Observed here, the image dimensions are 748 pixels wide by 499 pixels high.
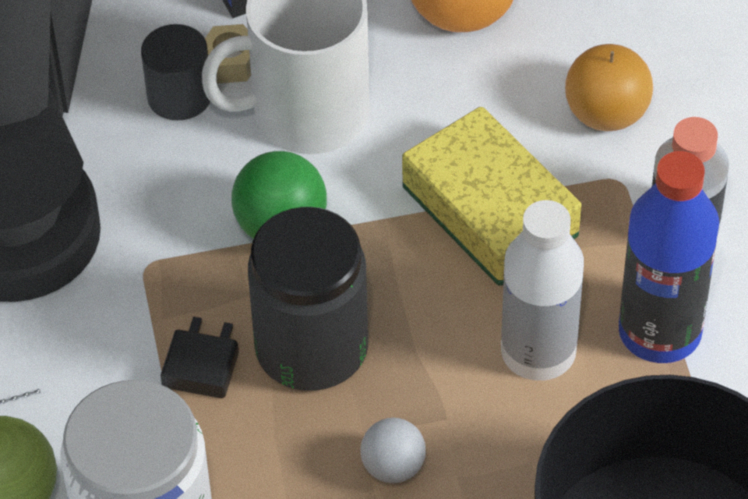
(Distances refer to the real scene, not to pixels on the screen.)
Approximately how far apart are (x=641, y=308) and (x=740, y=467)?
0.124 metres

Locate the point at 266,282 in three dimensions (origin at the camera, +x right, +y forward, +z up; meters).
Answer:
(-0.069, 1.718, -0.021)

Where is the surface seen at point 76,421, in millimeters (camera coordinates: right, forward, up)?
(-183, 1646, -106)

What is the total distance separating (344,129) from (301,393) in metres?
0.215

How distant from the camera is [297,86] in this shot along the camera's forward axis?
1862 mm

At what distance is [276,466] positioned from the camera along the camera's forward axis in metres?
1.770

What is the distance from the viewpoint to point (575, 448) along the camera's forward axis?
1717mm

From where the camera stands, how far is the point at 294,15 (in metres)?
1.921

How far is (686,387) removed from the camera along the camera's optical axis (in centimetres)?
169.9

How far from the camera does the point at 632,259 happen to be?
5.719 ft

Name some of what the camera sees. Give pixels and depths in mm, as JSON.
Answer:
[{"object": "jar", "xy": [308, 299], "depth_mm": 1715}]

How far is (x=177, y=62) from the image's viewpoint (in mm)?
1904

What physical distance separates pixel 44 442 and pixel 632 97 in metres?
0.489

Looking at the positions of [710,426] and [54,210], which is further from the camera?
[54,210]

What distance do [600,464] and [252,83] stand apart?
38.2cm

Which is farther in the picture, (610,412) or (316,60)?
(316,60)

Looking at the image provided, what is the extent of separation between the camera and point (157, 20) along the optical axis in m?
1.999
